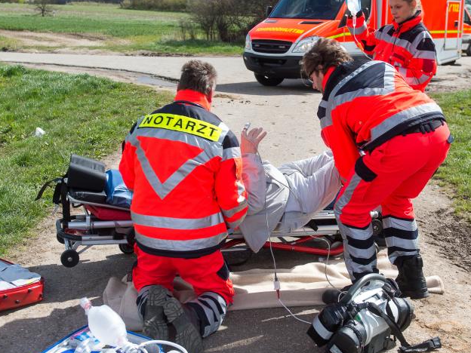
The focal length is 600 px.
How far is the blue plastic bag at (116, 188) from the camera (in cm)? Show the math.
Opposite edges: (118, 170), (118, 206)
Physical span ~ 28.4 cm
Span in the image = 206 - 170 = 36 px
Depth = focal length * physical span / span in the image = 600 * 28.4 / 36 = 473.3 cm
